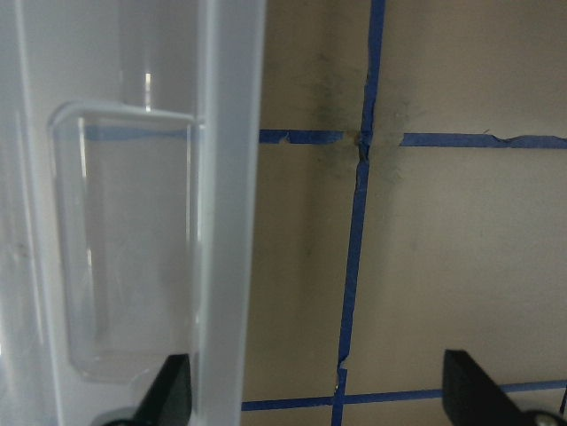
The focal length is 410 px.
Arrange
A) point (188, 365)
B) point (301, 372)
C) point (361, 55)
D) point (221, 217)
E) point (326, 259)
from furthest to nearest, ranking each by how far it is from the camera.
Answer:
point (301, 372)
point (326, 259)
point (221, 217)
point (361, 55)
point (188, 365)

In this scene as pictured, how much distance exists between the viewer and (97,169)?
287 millimetres

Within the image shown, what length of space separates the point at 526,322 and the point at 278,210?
26.0cm

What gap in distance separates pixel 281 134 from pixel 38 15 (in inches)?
6.70

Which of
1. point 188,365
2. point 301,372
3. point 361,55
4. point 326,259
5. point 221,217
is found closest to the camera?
point 188,365

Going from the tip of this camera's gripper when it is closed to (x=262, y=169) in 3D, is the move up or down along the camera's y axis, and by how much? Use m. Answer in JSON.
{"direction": "up", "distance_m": 0.091}

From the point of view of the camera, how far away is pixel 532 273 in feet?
1.19

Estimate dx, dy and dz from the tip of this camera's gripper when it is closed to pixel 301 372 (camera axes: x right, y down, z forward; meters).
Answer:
(0.001, 0.084, 0.204)

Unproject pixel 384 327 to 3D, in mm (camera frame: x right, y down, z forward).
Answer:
(84, 104, 361)

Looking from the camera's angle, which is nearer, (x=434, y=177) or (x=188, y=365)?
(x=188, y=365)

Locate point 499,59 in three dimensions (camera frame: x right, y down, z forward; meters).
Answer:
(0.155, -0.111, 0.301)

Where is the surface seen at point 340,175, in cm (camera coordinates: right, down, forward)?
(4.0, -2.7, 31.3)

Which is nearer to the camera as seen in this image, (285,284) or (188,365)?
(188,365)

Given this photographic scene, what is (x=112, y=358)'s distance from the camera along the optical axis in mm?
331

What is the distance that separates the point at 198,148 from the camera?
29.2 cm

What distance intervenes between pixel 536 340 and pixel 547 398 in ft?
0.25

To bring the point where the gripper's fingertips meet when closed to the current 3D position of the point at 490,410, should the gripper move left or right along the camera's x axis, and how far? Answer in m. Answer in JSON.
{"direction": "right", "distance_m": 0.045}

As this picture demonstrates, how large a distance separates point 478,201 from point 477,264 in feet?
0.19

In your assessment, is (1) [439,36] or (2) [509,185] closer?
(1) [439,36]

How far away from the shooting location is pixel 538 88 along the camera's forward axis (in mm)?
311

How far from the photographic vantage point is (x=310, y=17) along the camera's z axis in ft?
0.91

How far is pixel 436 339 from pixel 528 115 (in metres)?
0.20

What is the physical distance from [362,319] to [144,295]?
7.18 inches

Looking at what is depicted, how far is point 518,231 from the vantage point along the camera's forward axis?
348mm

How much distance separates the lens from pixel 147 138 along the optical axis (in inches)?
11.26

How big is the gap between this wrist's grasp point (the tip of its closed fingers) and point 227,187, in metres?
0.17

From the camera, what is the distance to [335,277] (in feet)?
1.11
